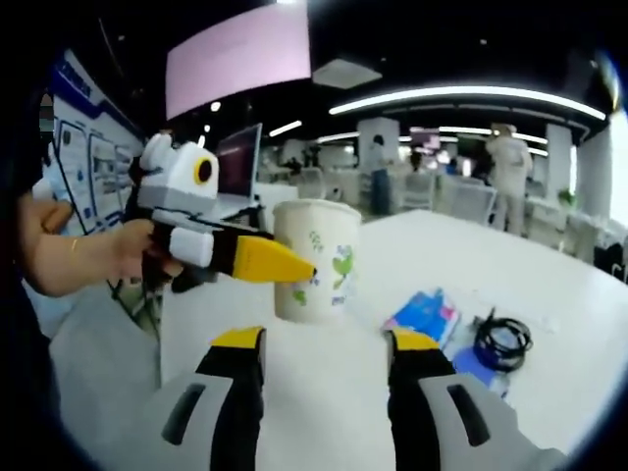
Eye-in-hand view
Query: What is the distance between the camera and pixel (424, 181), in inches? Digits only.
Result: 100.2
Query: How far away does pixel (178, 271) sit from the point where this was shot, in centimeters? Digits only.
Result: 17.0
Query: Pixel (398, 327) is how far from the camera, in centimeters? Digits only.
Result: 30.2
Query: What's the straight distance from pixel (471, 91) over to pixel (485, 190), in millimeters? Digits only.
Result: 2986
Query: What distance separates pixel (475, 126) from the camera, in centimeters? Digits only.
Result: 360.5
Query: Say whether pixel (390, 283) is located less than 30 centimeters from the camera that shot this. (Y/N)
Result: N
